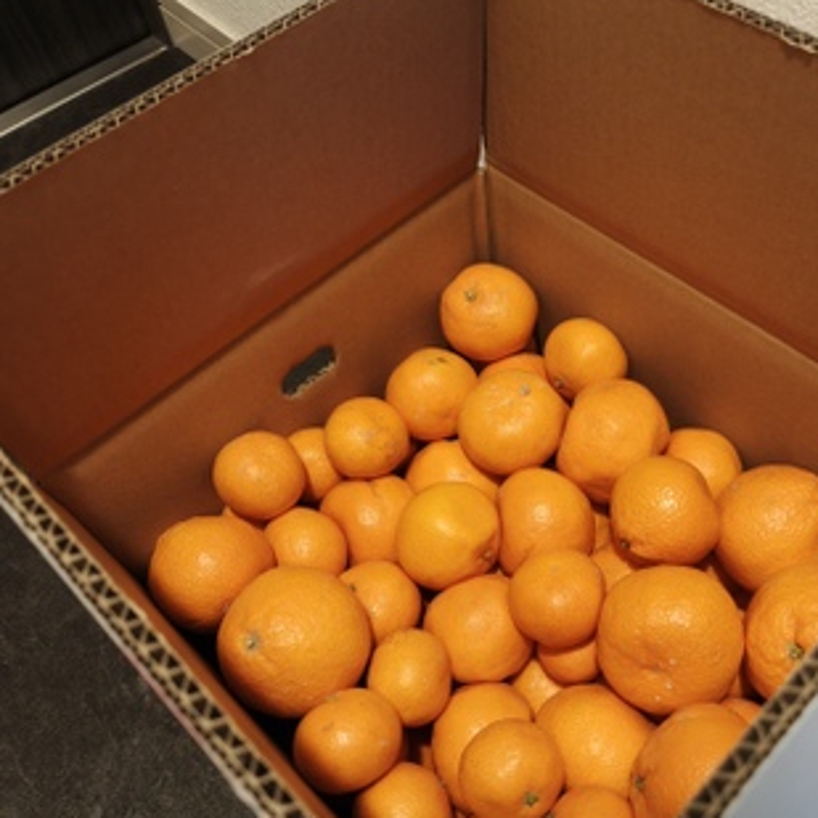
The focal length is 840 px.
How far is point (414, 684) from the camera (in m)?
0.439
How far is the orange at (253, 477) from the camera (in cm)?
51.0
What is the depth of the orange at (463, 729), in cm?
44.9
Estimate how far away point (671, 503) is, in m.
0.451
